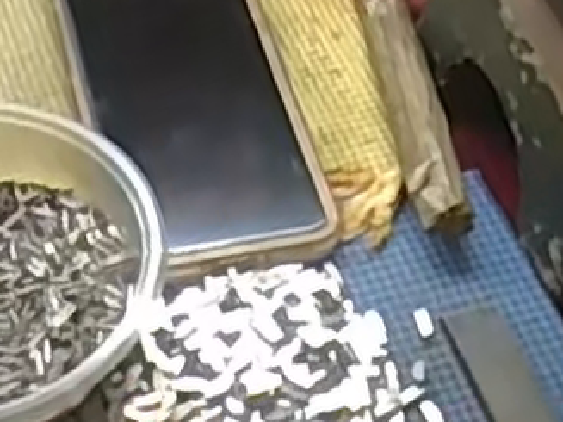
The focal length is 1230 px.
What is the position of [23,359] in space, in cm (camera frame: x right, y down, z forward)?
(-7.4, 4.3, 34.9)

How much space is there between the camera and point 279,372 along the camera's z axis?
1.219 ft

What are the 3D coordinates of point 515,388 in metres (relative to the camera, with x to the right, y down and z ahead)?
(0.072, 0.054, 0.380)

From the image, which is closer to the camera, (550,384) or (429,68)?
(550,384)

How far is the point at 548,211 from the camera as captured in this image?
1.307 feet

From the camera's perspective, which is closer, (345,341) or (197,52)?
(345,341)

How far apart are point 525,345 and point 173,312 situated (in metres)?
0.112

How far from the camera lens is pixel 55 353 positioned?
350mm

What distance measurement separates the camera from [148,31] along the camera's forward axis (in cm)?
45.4

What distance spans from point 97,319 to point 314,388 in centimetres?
6.9

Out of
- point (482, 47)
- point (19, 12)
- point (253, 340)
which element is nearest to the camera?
point (253, 340)

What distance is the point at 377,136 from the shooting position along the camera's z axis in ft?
1.464

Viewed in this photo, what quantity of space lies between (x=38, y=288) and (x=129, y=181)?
0.137 feet

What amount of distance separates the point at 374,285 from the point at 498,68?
83mm

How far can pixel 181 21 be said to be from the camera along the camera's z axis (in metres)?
0.460

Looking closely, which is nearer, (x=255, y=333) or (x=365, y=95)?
(x=255, y=333)

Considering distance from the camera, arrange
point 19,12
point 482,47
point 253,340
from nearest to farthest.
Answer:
point 253,340
point 482,47
point 19,12

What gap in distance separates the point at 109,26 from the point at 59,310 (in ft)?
0.456

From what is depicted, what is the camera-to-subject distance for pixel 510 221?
1.397ft

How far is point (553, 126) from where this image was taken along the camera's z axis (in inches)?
15.04

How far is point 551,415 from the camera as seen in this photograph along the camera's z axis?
37.7 cm

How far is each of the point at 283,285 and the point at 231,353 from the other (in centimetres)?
3.4

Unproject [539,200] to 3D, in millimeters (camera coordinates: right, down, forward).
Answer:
(83, -3, 403)
